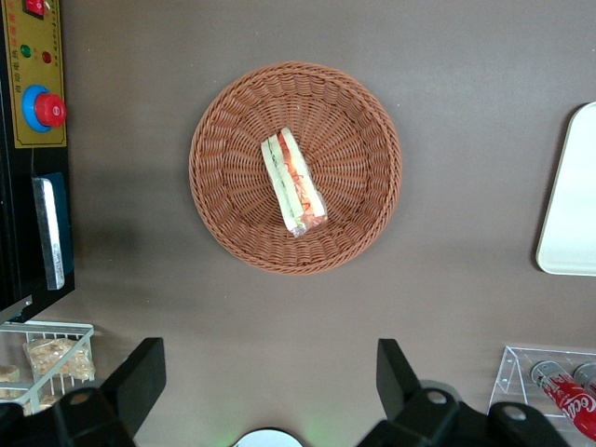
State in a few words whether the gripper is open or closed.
The gripper is open.
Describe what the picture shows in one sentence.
A wrapped sandwich sits in a round brown wicker basket on a grey surface, with a black and gold appliance and a white wire basket of packaged food on the left, a white tray and a clear bin of red cans on the right, and black gripper fingers at the bottom.
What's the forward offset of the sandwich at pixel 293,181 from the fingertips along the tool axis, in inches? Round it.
Around 12in.
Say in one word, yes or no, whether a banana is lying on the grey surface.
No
